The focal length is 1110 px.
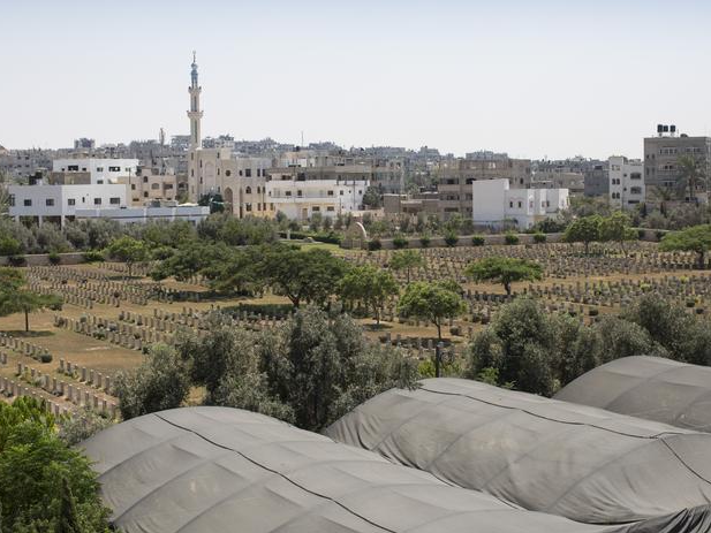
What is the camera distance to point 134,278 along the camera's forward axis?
74.6 m

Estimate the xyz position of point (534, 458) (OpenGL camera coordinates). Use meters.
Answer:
(3.17, -3.41, -19.73)

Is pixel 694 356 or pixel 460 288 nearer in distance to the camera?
pixel 694 356

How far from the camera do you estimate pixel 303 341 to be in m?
25.0

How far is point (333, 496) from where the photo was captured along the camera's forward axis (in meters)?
16.7

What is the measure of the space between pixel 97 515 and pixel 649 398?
1335 cm

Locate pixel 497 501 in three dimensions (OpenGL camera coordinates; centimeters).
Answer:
(220, -365, -1729)

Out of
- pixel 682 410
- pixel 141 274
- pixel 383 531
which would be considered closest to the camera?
pixel 383 531

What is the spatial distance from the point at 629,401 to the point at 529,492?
6.99 meters

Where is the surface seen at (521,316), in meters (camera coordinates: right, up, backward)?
(4.24, -1.27, -28.43)

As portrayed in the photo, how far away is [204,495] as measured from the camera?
1763 centimetres

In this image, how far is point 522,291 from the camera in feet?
208

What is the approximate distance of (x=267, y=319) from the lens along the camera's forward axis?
173 feet

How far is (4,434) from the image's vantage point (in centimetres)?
2260

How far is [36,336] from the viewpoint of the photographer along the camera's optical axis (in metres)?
49.3

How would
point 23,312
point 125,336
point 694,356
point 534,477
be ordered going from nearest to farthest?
point 534,477 < point 694,356 < point 125,336 < point 23,312

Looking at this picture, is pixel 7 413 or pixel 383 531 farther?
pixel 7 413

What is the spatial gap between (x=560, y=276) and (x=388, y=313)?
2012cm

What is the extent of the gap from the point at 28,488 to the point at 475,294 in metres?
45.1

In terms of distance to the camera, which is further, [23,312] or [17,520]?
[23,312]

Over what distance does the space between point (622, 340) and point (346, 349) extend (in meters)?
8.33

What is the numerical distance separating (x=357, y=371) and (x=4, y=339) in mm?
26808

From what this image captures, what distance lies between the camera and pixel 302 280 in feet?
179
